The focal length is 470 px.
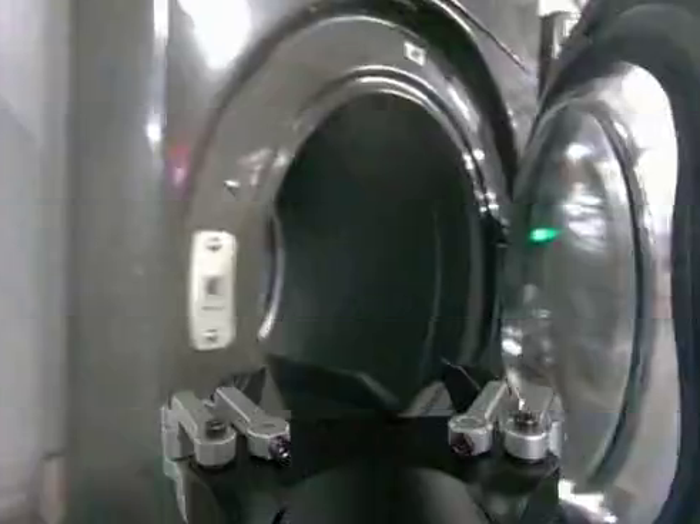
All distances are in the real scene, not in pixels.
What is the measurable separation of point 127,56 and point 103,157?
64 mm

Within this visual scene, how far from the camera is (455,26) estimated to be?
52.5cm

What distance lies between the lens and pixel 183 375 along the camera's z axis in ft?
1.03

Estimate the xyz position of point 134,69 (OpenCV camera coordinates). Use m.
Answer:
(-0.133, -0.119, 0.287)

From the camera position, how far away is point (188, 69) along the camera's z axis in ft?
1.00

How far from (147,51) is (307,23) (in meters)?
0.14

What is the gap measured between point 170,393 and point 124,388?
0.03m

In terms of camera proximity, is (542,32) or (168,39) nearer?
(168,39)

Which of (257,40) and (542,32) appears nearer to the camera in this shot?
(257,40)

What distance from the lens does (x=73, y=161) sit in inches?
11.06

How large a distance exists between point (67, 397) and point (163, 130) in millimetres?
177

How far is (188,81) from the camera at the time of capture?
30.5 centimetres

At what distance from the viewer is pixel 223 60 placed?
0.32 m

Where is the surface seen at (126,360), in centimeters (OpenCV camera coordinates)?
(-14.2, 6.3, 29.3)

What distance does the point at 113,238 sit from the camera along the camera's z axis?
0.944 feet

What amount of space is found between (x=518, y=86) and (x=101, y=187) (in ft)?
1.85

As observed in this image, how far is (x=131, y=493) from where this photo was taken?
0.957 ft

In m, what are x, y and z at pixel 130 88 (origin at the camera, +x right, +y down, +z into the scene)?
(-0.136, -0.107, 0.287)

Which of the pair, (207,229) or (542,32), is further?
(542,32)

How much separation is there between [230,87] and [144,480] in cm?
27.0

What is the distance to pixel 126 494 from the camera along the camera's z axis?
0.29 meters
